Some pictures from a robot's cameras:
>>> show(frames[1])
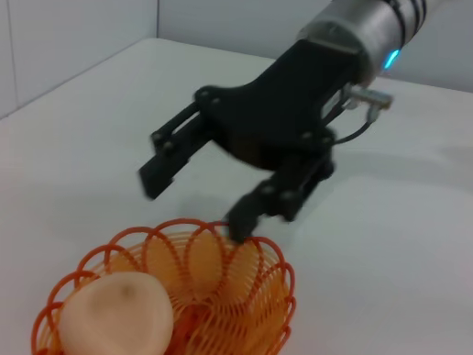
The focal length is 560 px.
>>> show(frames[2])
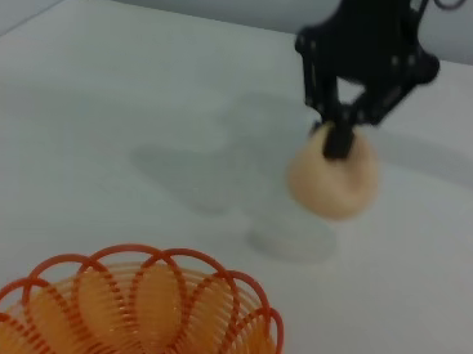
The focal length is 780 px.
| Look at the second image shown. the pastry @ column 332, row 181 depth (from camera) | 47.7 cm |
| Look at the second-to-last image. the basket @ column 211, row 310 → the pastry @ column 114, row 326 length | 8.0 cm |
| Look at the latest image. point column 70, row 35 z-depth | 80.3 cm |
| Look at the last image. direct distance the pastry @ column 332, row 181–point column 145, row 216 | 12.6 cm |
